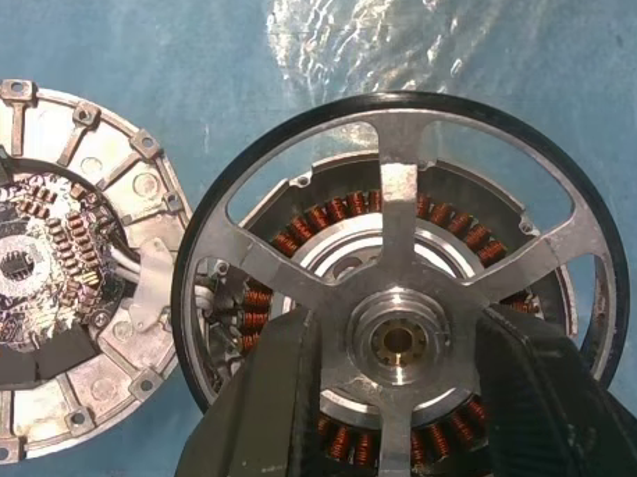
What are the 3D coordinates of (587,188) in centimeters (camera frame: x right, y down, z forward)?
(4.7, -0.9, 9.5)

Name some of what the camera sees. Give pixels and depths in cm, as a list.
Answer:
- spoked silvery metal rotor (401, 299): 10.2 cm

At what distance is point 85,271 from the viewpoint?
0.137 meters

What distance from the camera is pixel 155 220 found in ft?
0.460

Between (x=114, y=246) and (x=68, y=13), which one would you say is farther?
(x=68, y=13)

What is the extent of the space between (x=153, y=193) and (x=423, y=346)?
0.259 ft

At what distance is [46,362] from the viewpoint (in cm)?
13.1

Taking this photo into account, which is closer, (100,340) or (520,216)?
(100,340)

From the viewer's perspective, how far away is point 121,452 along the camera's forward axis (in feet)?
0.534

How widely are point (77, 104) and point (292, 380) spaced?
0.333 ft

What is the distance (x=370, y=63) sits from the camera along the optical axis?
224 millimetres

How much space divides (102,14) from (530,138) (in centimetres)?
21.8

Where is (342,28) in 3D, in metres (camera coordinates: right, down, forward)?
(0.010, -0.087, 0.232)

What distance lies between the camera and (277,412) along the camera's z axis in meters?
0.070

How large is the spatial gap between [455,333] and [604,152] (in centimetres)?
13.1

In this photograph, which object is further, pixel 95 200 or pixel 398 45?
pixel 398 45

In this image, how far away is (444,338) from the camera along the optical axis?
102 mm

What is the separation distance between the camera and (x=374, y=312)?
103 mm
